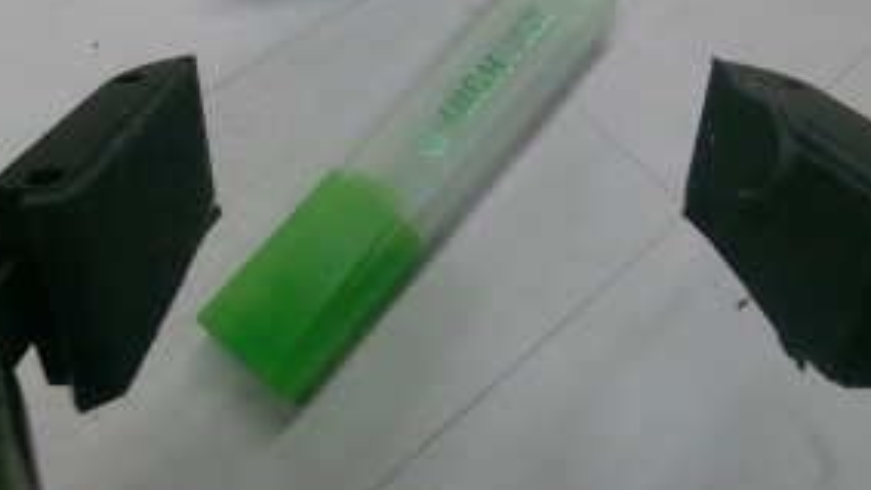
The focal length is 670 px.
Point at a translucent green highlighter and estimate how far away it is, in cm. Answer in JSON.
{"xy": [303, 297], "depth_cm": 12.3}
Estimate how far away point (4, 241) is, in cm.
7.3
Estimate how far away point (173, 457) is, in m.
0.124
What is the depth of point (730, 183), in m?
0.095
